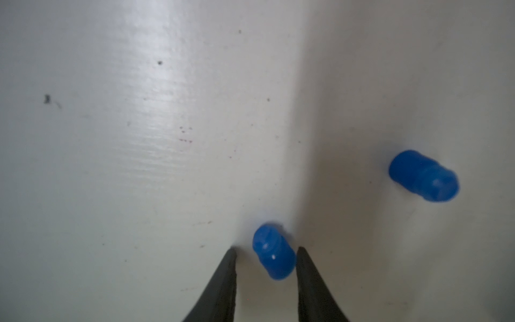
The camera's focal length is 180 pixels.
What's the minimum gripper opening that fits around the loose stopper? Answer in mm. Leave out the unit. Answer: 14
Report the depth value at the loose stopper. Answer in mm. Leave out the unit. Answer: 76
